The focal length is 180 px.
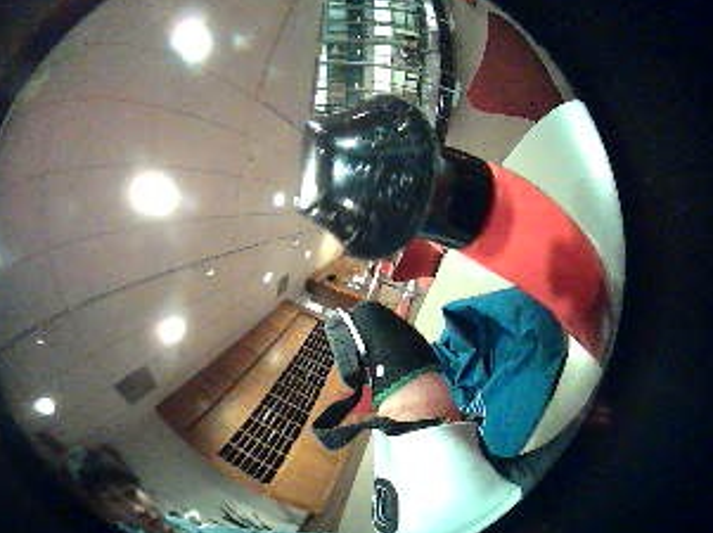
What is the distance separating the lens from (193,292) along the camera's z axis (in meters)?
1.807

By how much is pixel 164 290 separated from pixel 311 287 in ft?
14.651

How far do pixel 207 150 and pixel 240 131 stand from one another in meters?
0.588

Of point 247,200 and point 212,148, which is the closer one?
point 212,148

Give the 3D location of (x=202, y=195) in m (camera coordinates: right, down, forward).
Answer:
(-1.744, -0.848, 1.549)

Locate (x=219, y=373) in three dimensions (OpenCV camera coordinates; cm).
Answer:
(-231.7, 198.9, 238.0)

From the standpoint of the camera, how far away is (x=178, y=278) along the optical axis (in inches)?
60.66

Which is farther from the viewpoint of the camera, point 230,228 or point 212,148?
point 230,228

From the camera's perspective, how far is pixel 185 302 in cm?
172.1

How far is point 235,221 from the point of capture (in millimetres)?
2222

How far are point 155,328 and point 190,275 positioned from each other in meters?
0.851

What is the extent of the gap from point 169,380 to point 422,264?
3776mm

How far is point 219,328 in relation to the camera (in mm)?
2497

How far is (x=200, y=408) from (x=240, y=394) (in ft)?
2.437

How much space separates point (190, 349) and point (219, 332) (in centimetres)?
61.3

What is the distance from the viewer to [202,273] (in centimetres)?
189.7

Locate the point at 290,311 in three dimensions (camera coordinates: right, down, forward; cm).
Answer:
(-167.0, 119.1, 447.3)

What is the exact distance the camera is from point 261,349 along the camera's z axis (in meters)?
3.204

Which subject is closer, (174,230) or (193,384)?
(174,230)

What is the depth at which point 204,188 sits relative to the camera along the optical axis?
1546 mm

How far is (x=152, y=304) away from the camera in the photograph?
123.0cm
